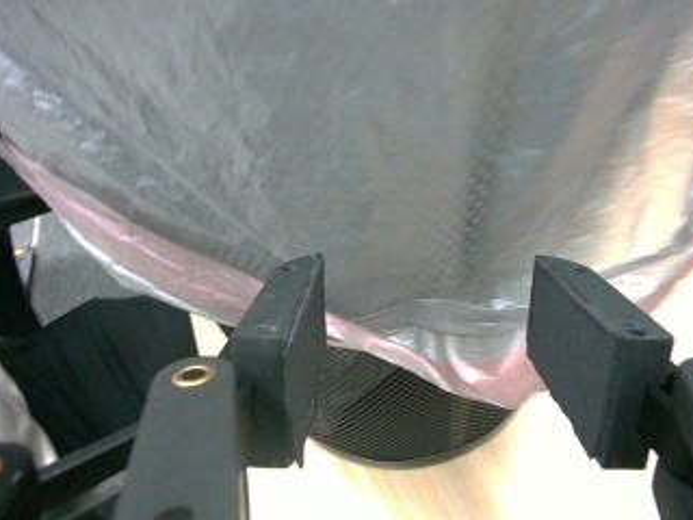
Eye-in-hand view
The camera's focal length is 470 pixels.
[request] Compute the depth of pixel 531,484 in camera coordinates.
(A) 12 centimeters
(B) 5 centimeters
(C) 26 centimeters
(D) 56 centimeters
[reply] (C)
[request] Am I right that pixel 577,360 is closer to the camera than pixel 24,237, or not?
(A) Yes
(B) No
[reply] (A)
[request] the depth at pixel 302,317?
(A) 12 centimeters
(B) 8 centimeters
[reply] (B)
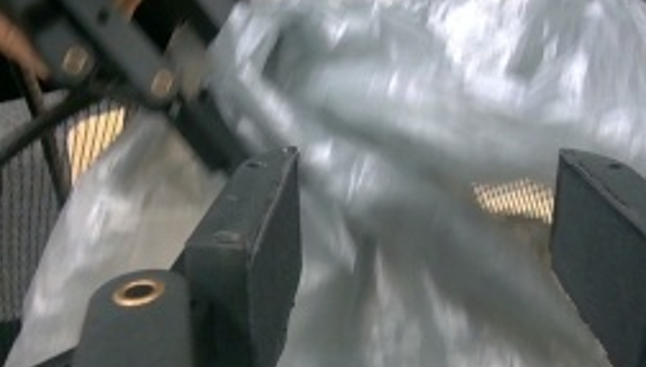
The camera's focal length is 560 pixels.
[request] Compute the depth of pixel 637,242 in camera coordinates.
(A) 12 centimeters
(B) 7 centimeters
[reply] (B)
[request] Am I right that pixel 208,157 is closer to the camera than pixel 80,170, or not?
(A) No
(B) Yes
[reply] (B)
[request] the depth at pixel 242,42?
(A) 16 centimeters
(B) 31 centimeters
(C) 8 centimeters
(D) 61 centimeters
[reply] (A)
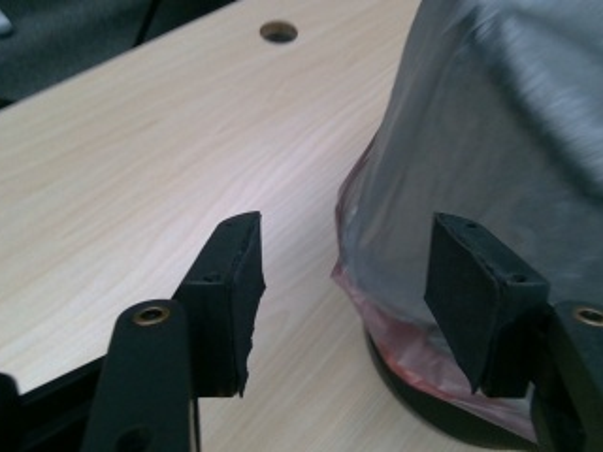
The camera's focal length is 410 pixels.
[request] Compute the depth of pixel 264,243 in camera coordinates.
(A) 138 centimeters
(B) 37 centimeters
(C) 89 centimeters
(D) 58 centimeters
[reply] (B)
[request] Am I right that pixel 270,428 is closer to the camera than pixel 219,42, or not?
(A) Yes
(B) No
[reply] (A)
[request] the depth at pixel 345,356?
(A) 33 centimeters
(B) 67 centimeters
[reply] (A)
